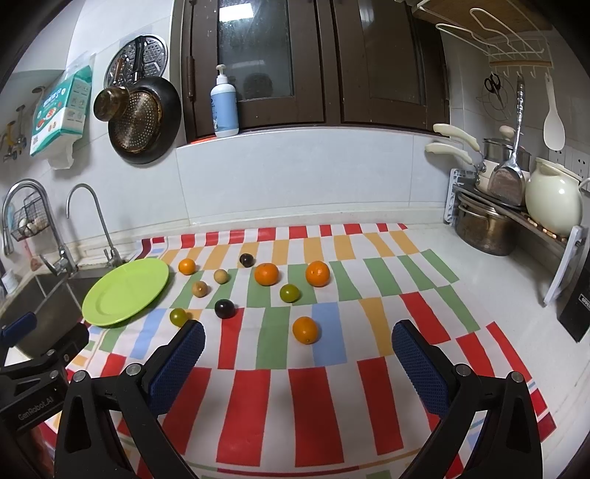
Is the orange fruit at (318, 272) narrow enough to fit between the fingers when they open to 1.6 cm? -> nope
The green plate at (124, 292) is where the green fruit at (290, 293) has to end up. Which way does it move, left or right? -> left
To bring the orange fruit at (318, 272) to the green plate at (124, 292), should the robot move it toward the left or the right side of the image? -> left
